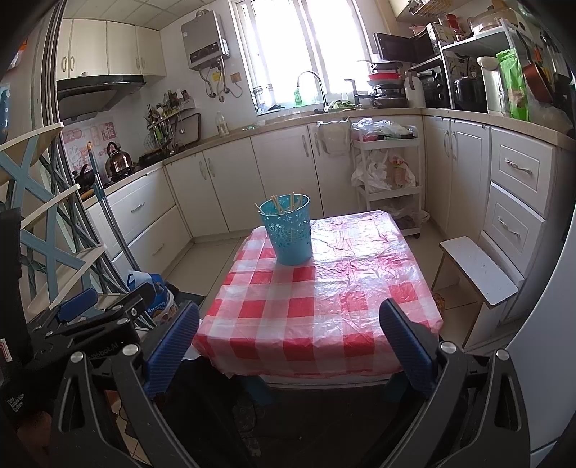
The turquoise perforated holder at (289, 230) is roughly 11.3 cm across.
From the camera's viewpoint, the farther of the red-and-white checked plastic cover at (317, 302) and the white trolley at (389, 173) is the white trolley.
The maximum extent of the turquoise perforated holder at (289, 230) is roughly 19.8 cm.
